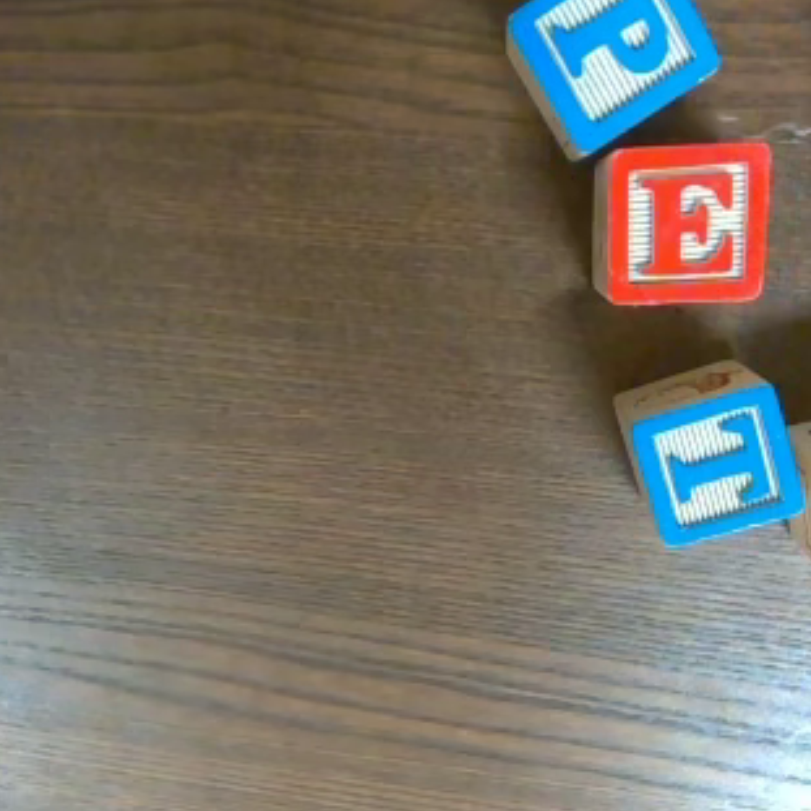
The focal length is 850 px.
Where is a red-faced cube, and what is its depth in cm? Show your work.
Position in the image: (681, 220)
Opposite edges: (595, 222), (767, 222)
Span in pixels = 767 - 595 = 172 px
Real span ~ 3.3 cm
Depth = focal length * real span / span in pixels = 850 * 3.3 / 172 = 16.3 cm
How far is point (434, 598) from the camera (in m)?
0.23
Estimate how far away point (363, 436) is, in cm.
21.8
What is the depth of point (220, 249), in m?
0.21
